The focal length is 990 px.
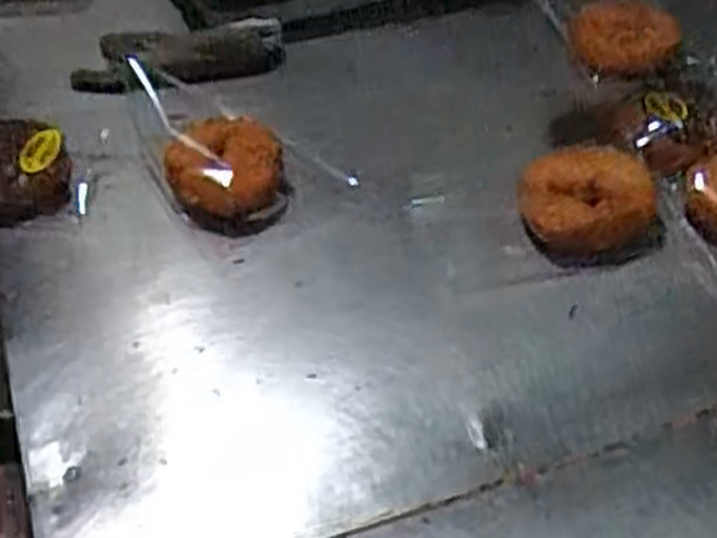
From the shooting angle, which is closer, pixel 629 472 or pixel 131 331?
pixel 629 472

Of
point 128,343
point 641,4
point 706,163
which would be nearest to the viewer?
point 128,343

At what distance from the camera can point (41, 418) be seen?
2.039 feet

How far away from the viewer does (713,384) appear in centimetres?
63.2

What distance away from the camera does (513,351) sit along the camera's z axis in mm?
656

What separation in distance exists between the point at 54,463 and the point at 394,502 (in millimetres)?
203

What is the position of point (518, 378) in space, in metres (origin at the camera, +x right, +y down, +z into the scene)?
(0.104, 0.071, 0.639)

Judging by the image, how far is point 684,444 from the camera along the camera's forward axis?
1.974 ft

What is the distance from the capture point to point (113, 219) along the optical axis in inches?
30.86

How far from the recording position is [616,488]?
1.897ft

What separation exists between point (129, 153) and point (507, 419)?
40.5 centimetres

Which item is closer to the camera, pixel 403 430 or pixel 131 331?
pixel 403 430

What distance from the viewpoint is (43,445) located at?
1.964 feet

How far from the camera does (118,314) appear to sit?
70.1cm

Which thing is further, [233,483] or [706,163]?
[706,163]

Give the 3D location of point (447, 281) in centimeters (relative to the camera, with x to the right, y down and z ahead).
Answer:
(6.4, 0.9, 70.3)

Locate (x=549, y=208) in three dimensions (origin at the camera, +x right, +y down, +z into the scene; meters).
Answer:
(0.142, -0.044, 0.728)

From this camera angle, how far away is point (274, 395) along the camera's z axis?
63.0 centimetres

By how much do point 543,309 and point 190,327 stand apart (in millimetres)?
243

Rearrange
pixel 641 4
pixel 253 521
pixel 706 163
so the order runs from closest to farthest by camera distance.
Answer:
pixel 253 521 < pixel 706 163 < pixel 641 4

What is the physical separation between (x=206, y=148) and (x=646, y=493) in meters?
0.42

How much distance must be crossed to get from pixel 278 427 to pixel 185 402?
2.46 inches

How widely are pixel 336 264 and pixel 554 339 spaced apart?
17.0 centimetres
